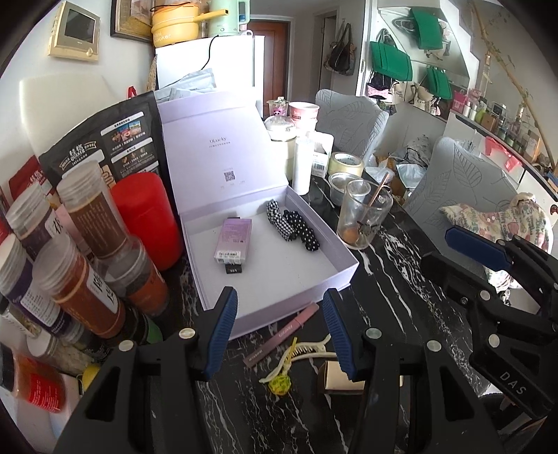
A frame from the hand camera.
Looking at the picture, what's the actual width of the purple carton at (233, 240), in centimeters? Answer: Approximately 5.1 centimeters.
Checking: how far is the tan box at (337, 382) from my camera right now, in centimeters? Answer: Approximately 18.7 centimeters.
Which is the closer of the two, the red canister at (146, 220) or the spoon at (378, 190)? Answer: The red canister.
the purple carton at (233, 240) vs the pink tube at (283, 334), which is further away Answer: The purple carton.
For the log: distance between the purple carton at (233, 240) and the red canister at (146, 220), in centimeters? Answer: Approximately 13.9 centimeters.
